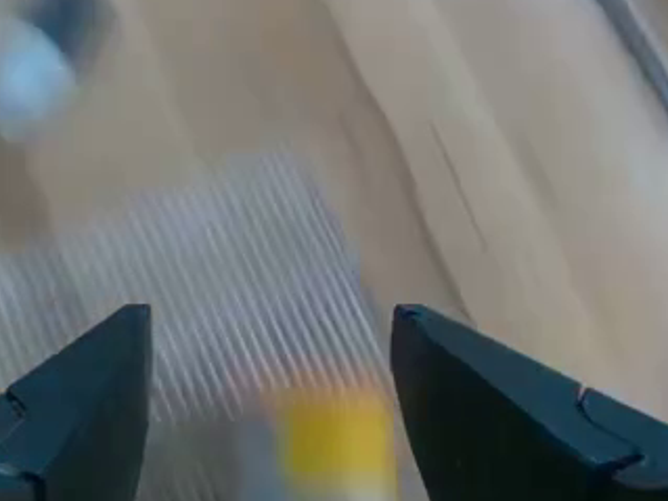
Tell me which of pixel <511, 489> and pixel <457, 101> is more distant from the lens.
Pixel <457, 101>
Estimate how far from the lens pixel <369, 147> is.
19.8 cm
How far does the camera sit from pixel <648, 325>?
21.1 cm
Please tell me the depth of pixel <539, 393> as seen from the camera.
7.9 cm
